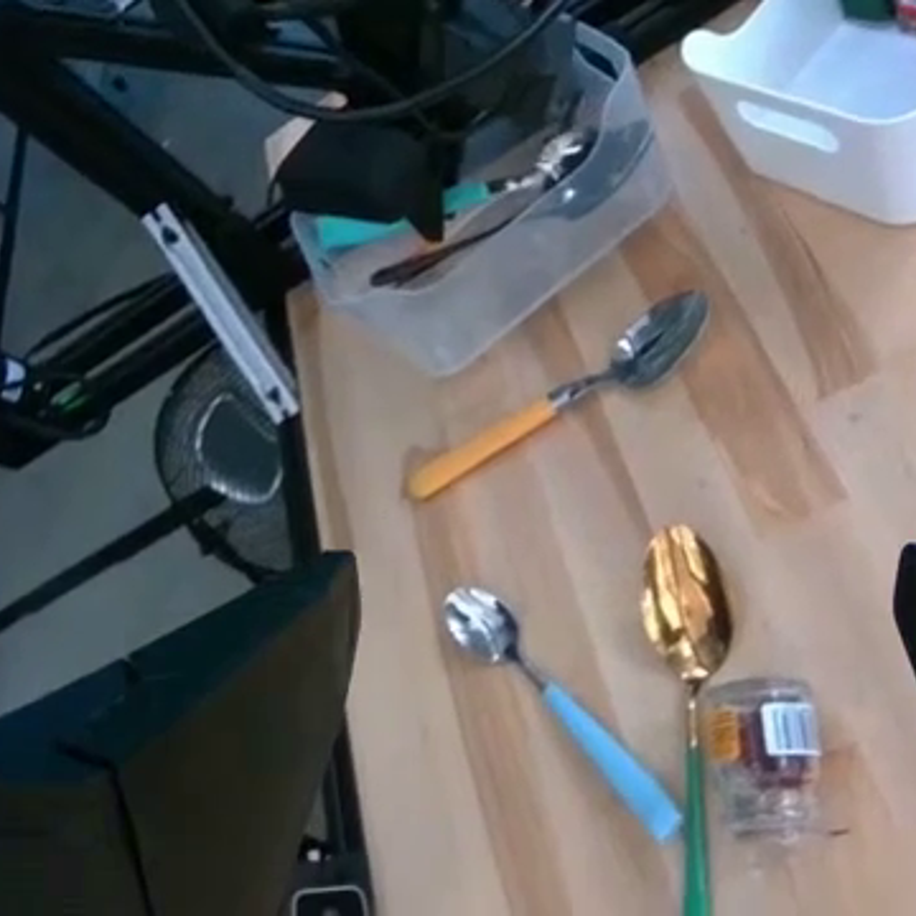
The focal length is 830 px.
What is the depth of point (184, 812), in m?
0.066
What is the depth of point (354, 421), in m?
0.514
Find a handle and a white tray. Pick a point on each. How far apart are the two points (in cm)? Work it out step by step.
Handle: at (632, 779), depth: about 34.1 cm
White tray: at (812, 115), depth: about 36.1 cm
Gap in the image plane: about 29.3 cm
Depth gap = 36.1 - 34.1 = 2.0 cm
Total distance = sqrt(gap in the image plane^2 + depth gap^2) = sqrt(29.3^2 + 2.0^2) = 29.4 cm
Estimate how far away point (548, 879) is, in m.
0.350
